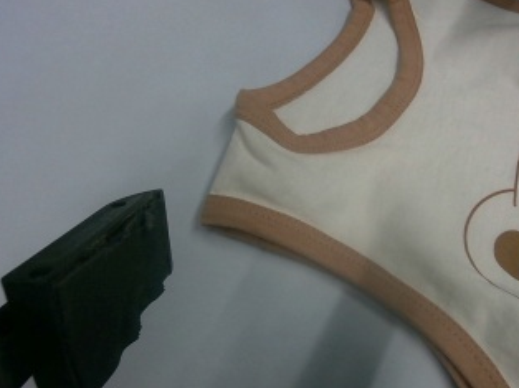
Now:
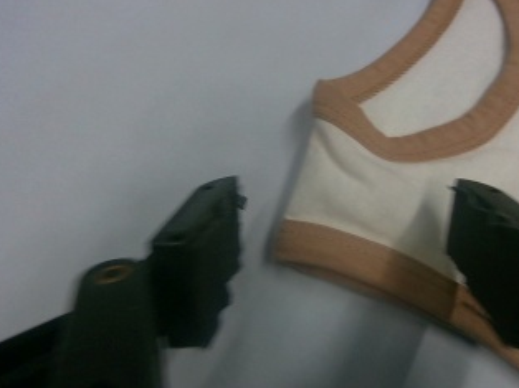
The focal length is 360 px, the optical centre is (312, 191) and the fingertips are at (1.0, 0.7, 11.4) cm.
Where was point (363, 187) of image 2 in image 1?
[270, 171]
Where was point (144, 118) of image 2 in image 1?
[99, 120]
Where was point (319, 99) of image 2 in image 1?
[240, 105]
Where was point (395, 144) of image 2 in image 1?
[302, 140]
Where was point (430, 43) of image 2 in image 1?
[338, 62]
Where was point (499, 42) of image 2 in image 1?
[394, 61]
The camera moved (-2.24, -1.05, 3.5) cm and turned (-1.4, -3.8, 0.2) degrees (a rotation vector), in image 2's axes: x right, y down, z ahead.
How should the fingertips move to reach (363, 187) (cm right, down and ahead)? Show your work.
In image 1: (270, 171)
Lens distortion: small
Without the rotation = (270, 171) rotated by (1.4, 3.8, -0.2) degrees = (294, 162)
Parallax in x = 294 − 363 = -69 px
Pixels from centre = 294 − 312 = -18 px
Depth = (focal length × move right − pixels from centre × move ahead) / parallax = (360 × (-2.24) − (-18) × 3.5) / (-69) = (-806.4 − (-63)) / (-69) = -743.4 / (-69) = 10.8 cm
Right of the camera = (x − centre x) × depth / focal length = (363 − 312) × 10.8 / 360 = 1.5 cm
Down from the camera = (y − centre y) × depth / focal length = (187 − 191) × 10.8 / 360 = -0.1 cm
Offset = (right, down, depth) − fingertips = (1.5, -0.1, 10.8) − (1.0, 0.7, 11.4) = (0.5, -0.8, -0.6) cm
Would closing now pinch that exact spot? yes
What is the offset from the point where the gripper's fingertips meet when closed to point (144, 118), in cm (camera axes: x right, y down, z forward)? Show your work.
In image 1: (99, 120)
Lens distortion: small, but there's too little parallax to triangulate reliably
Estimated depth ≈ 12.4 cm
Right of the camera = (x − centre x) × depth / focal length = (144 − 312) × 12.4 / 360 = -5.8 cm
Down from the camera = (y − centre y) × depth / focal length = (118 − 191) × 12.4 / 360 = -2.5 cm
Offset = (right, down, depth) − fingertips = (-5.8, -2.5, 12.4) − (1.0, 0.7, 11.4) = (-6.8, -3.2, 1.0) cm
Would closing now pinch that exact spot? no
